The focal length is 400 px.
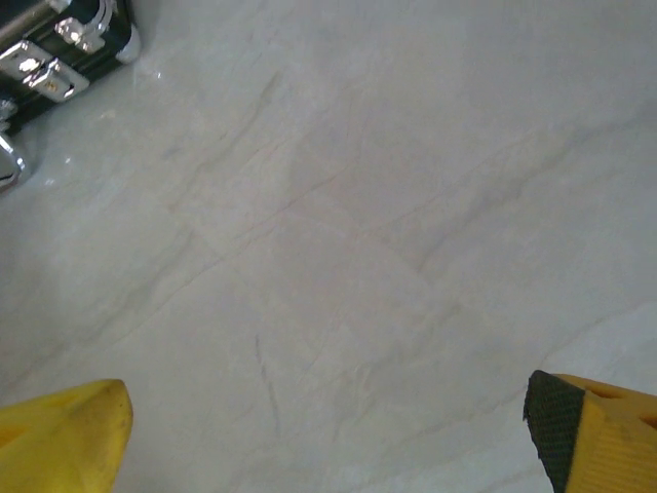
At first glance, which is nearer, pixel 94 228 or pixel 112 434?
pixel 112 434

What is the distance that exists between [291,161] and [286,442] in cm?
13.1

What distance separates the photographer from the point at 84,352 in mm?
223

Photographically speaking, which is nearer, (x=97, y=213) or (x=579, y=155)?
(x=579, y=155)

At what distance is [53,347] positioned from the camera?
231 mm

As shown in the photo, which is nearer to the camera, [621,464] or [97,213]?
[621,464]

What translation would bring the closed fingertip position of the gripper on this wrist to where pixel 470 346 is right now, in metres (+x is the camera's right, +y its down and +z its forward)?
(0.057, 0.004, 0.067)

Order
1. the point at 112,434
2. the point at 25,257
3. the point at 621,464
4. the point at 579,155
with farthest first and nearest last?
the point at 25,257
the point at 579,155
the point at 112,434
the point at 621,464

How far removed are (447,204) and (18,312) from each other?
0.847 feet

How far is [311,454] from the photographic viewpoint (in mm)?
173

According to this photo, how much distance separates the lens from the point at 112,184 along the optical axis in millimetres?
240

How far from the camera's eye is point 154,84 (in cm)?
24.4

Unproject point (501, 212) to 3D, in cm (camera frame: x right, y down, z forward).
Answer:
(7.3, -1.5, 16.6)

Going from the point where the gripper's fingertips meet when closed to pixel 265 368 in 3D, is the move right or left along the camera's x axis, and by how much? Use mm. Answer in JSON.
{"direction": "left", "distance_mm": 29}

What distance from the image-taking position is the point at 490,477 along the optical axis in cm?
14.9

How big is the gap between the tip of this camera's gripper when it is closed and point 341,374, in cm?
8.5

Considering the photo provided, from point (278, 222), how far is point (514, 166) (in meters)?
0.109

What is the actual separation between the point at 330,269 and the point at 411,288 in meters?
0.038

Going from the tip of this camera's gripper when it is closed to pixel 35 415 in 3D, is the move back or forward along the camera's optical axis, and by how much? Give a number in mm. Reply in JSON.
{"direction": "back", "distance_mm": 20}

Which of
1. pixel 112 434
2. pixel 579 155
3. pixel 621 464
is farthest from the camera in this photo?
pixel 579 155

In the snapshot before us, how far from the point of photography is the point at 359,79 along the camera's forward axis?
199 millimetres

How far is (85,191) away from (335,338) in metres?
0.182

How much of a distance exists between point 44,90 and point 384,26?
0.201m

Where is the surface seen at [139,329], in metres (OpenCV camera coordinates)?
(-0.099, 0.043, 0.214)

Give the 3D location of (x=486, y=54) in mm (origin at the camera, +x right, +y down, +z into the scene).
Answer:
(73, -87, 180)

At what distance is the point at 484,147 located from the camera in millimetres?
173

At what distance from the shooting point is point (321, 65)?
20.8cm
